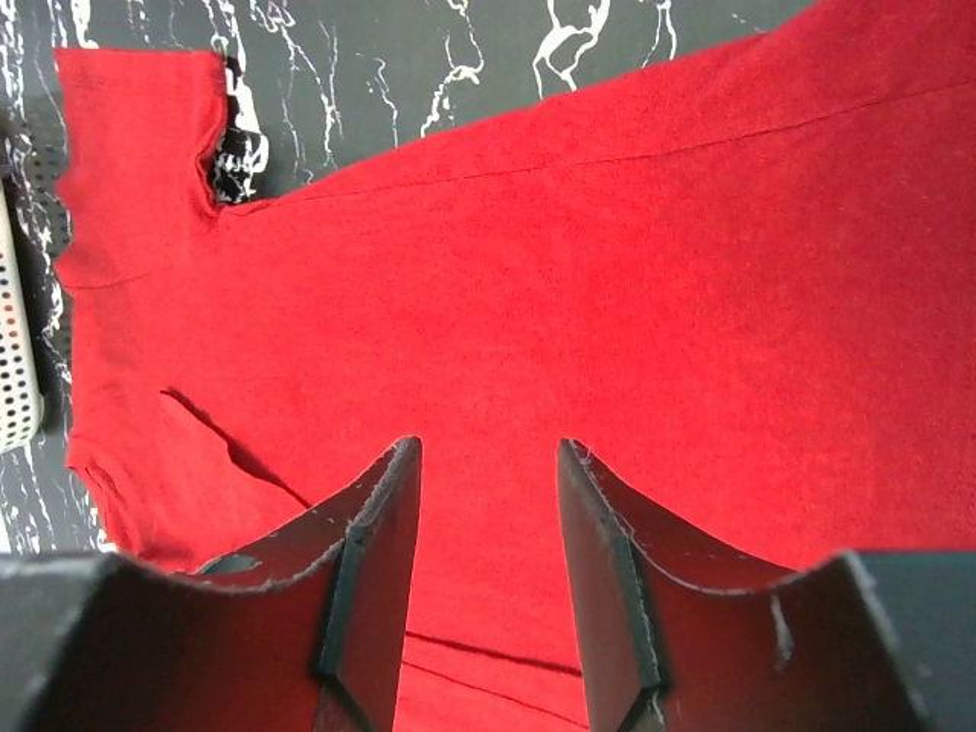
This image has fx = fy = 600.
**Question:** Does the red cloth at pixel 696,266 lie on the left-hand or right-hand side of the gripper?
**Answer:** right

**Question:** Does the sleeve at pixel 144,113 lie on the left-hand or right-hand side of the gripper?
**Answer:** left

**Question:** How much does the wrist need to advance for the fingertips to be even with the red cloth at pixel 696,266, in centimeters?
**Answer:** 9.0

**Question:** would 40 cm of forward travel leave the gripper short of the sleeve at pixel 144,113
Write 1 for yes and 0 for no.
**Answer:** 0

